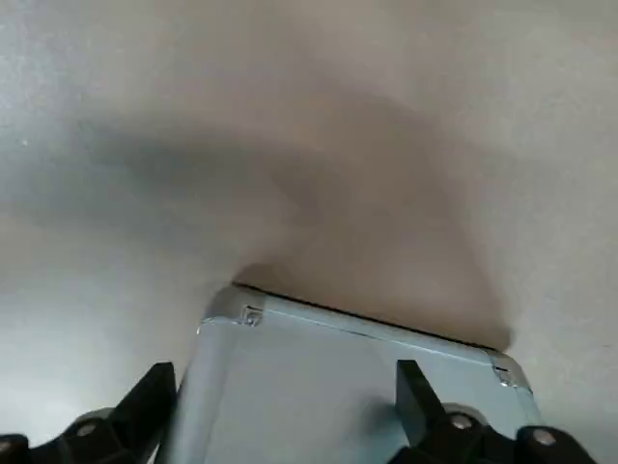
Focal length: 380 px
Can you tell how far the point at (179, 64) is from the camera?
11.5 cm
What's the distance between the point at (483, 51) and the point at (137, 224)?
14.1 cm
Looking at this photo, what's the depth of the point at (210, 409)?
12.3 cm
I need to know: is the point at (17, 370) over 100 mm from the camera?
Yes
